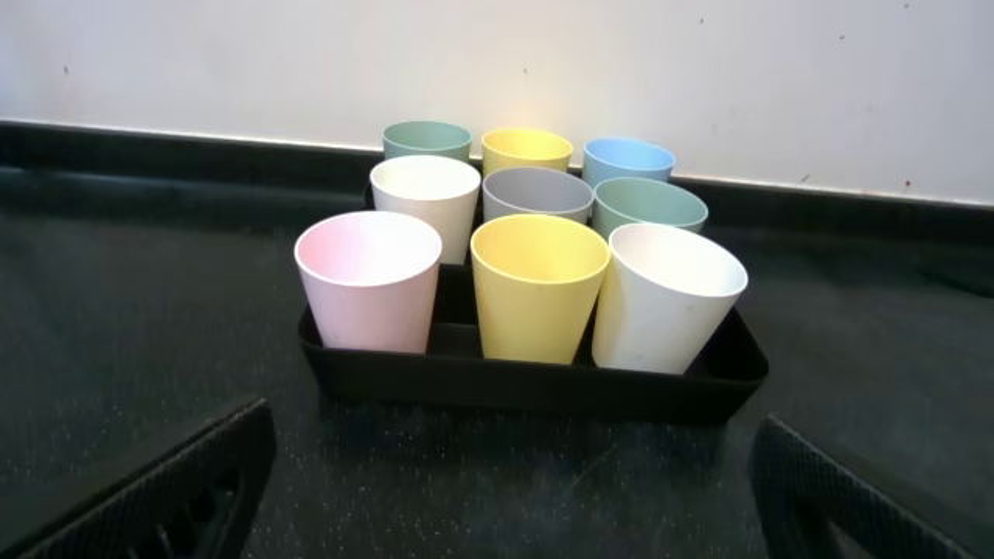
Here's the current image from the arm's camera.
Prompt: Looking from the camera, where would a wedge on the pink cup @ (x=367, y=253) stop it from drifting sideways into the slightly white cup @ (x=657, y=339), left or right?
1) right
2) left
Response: 1)

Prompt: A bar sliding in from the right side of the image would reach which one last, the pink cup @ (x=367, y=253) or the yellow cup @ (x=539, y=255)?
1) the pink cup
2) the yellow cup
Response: 1)

